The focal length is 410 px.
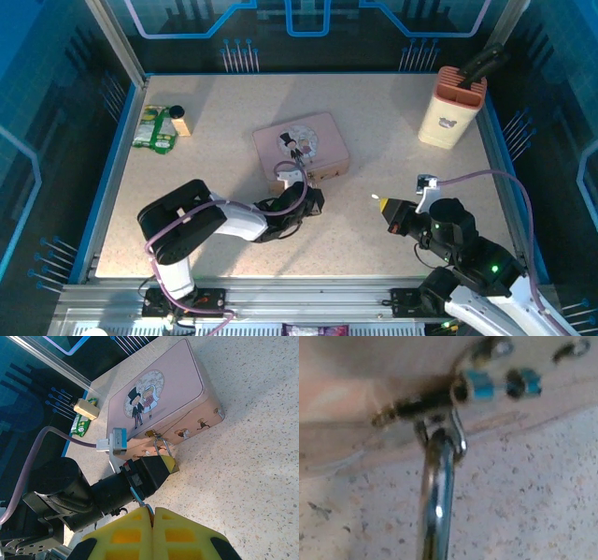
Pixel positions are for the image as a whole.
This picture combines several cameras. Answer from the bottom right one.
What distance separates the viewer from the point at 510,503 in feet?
0.50

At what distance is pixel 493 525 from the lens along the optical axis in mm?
144

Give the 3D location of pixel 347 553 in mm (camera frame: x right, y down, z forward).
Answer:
(-27, 29, 106)

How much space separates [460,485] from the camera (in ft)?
0.46

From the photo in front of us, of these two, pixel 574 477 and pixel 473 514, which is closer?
pixel 473 514

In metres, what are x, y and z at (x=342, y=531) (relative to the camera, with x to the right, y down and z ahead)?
(-0.029, 0.023, 0.108)

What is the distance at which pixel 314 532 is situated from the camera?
0.337ft

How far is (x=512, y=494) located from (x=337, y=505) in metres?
0.07

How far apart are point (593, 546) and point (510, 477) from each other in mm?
55

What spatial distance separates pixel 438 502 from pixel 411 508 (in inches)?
2.48

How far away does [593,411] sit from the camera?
8.44 inches

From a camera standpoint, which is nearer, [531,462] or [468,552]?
[468,552]

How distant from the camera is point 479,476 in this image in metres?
0.15

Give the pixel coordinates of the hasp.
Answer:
[524,352]

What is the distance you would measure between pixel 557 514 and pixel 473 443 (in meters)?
0.05

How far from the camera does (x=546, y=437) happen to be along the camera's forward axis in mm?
182

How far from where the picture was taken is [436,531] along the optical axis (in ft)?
0.21
